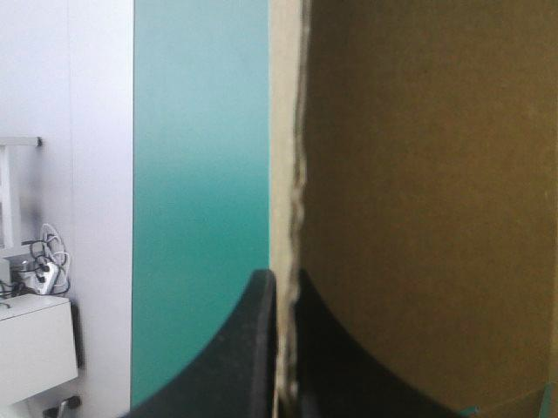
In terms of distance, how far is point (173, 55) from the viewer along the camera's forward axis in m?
0.422

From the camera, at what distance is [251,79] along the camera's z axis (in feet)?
1.186

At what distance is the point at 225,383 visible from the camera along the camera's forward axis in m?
0.067

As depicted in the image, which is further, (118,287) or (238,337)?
(118,287)

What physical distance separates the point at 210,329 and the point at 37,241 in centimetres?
238.0

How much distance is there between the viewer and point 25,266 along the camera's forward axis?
100.25 inches

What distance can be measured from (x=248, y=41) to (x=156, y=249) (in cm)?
24.5

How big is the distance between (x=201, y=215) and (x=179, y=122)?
9.5 centimetres

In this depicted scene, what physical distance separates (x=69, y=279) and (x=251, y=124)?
88.17 inches

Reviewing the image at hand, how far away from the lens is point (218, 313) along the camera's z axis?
41.7 cm

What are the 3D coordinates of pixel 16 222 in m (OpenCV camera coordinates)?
(-1.471, 0.198, 2.472)

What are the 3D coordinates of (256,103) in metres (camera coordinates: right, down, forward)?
(-0.016, -0.071, 0.361)

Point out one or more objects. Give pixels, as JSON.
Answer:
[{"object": "box", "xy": [418, 174]}]

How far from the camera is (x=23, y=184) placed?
8.177 feet

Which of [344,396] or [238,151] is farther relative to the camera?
[238,151]

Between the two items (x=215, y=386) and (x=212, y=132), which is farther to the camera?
(x=212, y=132)

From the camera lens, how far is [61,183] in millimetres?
2241

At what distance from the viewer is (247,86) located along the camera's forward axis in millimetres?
365
